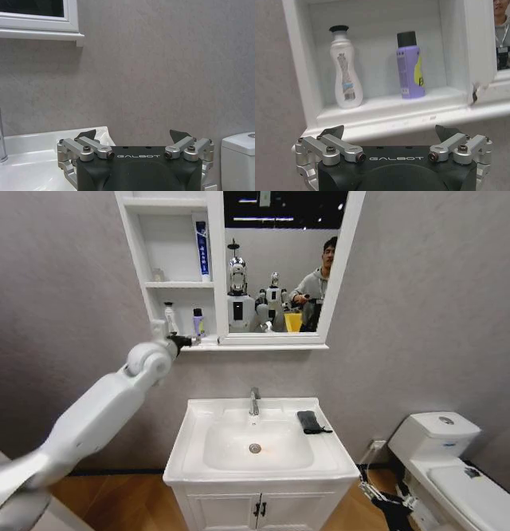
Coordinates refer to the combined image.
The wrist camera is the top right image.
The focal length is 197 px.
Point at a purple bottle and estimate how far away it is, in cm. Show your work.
Pixel: (409, 66)
Opposite edges: (405, 32), (414, 97)
Apparent size = √((414 − 405)² + (97 − 32)²) = 66 px
Actual size ≈ 11.7 cm
Depth = focal length × actual size / apparent size = 197 × 11.7 / 66 = 34.9 cm
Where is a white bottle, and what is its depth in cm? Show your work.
Pixel: (344, 68)
Opposite edges: (340, 25), (350, 107)
Apparent size = √((350 − 340)² + (107 − 25)²) = 83 px
Actual size ≈ 14.5 cm
Depth = focal length × actual size / apparent size = 197 × 14.5 / 83 = 34.4 cm
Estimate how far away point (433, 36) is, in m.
0.419
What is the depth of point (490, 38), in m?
0.309
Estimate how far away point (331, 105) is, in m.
0.376
